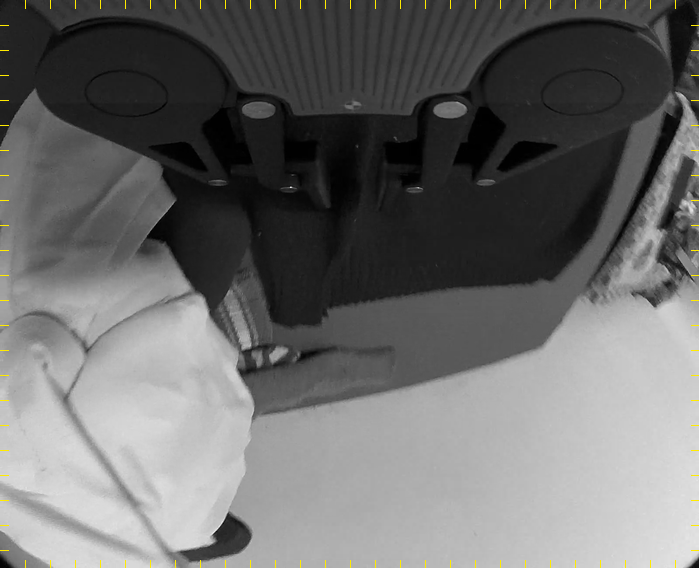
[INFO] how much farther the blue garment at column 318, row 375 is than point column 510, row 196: 54 mm.
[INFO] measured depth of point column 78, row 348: 106 mm.
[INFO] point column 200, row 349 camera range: 175 mm.
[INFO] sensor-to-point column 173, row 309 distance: 165 mm.
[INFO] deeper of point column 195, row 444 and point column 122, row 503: Point column 195, row 444.
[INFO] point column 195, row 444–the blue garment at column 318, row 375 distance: 152 mm.
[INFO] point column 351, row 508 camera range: 294 mm.
